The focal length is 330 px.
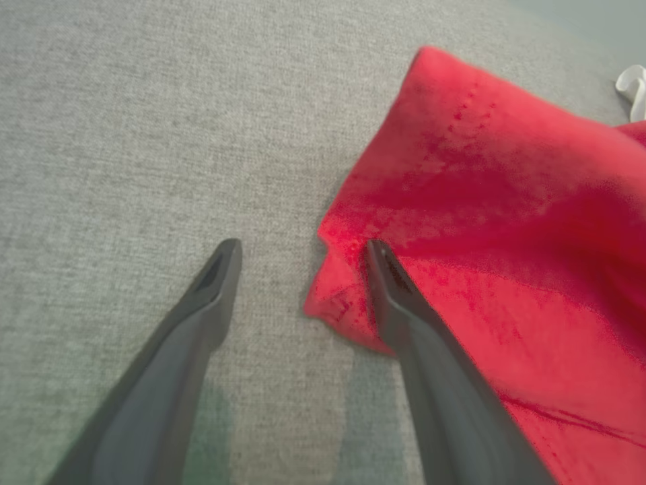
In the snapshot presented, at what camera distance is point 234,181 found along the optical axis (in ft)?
0.333

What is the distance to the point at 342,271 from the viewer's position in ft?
0.334

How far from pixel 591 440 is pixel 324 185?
0.119 metres

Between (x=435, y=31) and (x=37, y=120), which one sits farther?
(x=435, y=31)

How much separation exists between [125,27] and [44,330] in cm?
10.6

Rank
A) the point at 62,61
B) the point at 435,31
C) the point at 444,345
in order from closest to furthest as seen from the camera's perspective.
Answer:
the point at 444,345
the point at 62,61
the point at 435,31

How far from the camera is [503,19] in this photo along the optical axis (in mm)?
205

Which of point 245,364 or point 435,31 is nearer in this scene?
point 245,364

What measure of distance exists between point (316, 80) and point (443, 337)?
0.106m

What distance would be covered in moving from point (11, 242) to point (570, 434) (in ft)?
0.561

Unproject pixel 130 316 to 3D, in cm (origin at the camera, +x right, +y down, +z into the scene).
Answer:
(-4.8, 1.9, 7.9)

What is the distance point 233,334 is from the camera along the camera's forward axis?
0.086 m

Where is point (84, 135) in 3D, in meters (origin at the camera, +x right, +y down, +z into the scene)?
(-0.071, -0.032, 0.090)

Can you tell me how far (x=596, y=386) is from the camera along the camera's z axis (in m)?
0.118

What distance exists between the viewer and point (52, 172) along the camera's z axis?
0.083 metres

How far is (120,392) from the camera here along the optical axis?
0.057 m

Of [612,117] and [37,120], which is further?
[612,117]

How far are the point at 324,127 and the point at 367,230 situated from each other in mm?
43

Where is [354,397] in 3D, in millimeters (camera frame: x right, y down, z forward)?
(8, 42, 92)

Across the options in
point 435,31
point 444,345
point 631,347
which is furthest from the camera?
point 435,31

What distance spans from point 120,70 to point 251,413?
0.375 feet

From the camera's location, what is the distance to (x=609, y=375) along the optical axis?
0.396 feet

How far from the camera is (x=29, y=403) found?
66 millimetres
